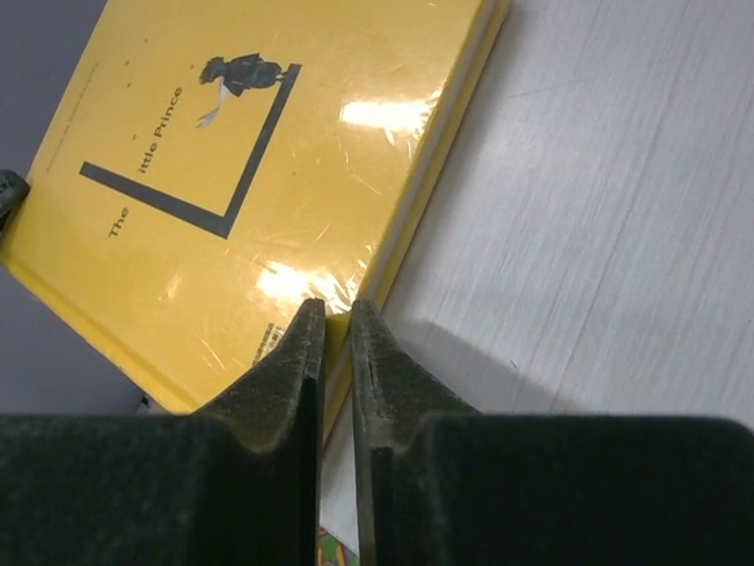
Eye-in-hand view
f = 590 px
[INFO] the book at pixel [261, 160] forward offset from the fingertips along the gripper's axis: 1.9 in.
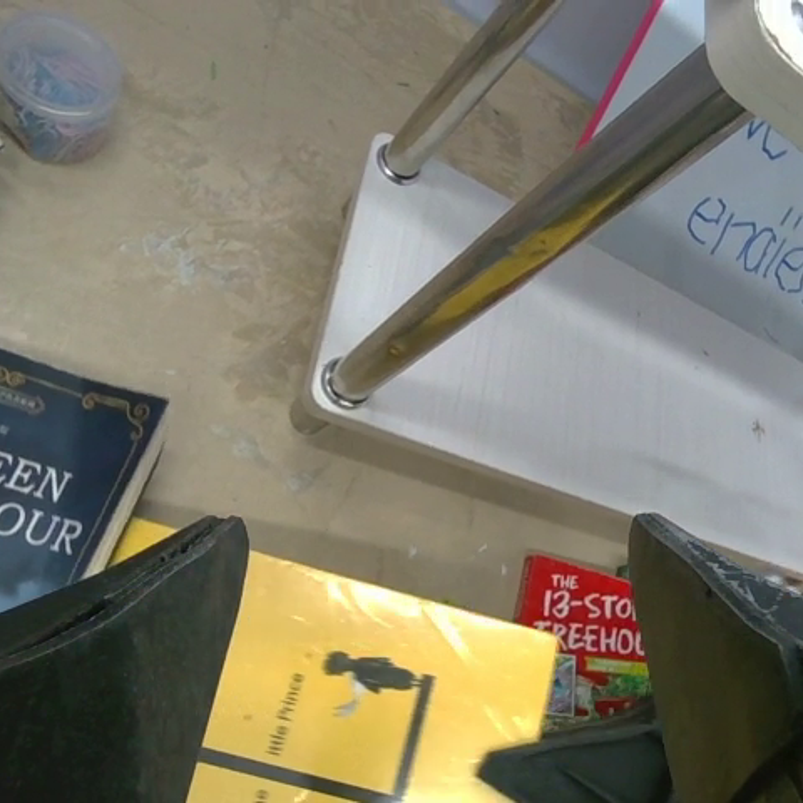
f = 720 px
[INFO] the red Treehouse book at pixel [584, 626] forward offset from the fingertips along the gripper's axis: 5.4 in.
